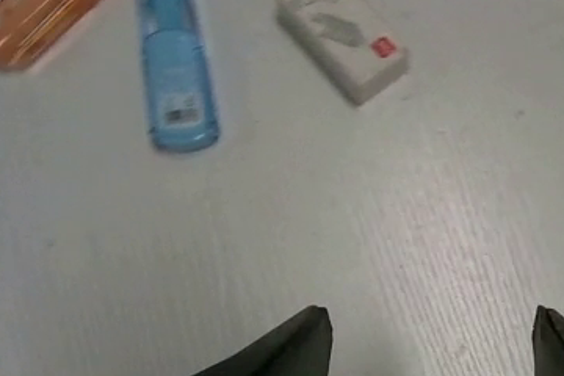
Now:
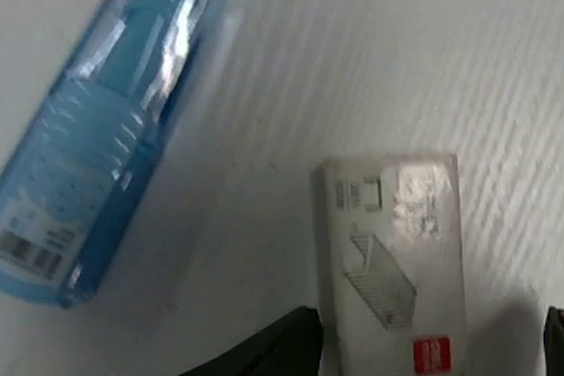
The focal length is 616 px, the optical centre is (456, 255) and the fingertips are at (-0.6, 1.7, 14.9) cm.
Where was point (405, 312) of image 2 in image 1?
[358, 36]
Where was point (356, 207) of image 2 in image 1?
[303, 6]
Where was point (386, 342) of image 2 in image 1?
[359, 52]
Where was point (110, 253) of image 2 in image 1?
[211, 100]
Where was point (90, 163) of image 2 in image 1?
[180, 64]
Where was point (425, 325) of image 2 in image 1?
[370, 35]
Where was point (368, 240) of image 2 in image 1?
[318, 16]
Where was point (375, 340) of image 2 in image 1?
[353, 54]
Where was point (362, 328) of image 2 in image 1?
[343, 52]
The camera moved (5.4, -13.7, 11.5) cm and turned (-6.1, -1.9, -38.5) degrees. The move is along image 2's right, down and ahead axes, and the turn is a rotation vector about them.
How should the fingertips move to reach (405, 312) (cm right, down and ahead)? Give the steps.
Same point in image 1: (358, 36)
Lens distortion: small
Corrected for the turn = (358, 36) rotated by (6.1, 1.9, 38.5) degrees = (560, -44)
Shift in y = -44 - 312 = -356 px
Pixels from centre = -44 - 255 = -299 px
Depth = (focal length * move down - pixels from centre * move ahead) / shift = (616 * (-13.7) - (-299) * 11.5) / (-356) = (-8439.2 - (-3438.5)) / (-356) = -5000.7 / (-356) = 14.0 cm
Right of the camera = (x - centre x) * depth / focal length = (405 - 456) * 14.0 / 616 = -1.2 cm
Down from the camera = (y - centre y) * depth / focal length = (312 - 255) * 14.0 / 616 = 1.3 cm
Offset = (right, down, depth) - fingertips = (-1.2, 1.3, 14.0) - (-0.6, 1.7, 14.9) = (-0.6, -0.4, -0.9) cm
Between the fingers? yes
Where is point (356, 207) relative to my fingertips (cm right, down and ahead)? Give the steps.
Same point in image 1: (303, 6)
Lens distortion: small
Corrected for the turn = (303, 6) rotated by (6.1, 1.9, 38.5) degrees = (535, -106)
Shift in y = -106 - 207 = -313 px
Pixels from centre = -106 - 255 = -361 px
Depth = (focal length * move down - pixels from centre * move ahead) / shift = (616 * (-13.7) - (-361) * 11.5) / (-313) = (-8439.2 - (-4151.5)) / (-313) = -4287.7 / (-313) = 13.7 cm
Right of the camera = (x - centre x) * depth / focal length = (356 - 456) * 13.7 / 616 = -2.2 cm
Down from the camera = (y - centre y) * depth / focal length = (207 - 255) * 13.7 / 616 = -1.1 cm
Offset = (right, down, depth) - fingertips = (-2.2, -1.1, 13.7) - (-0.6, 1.7, 14.9) = (-1.6, -2.8, -1.2) cm
Between the fingers? no
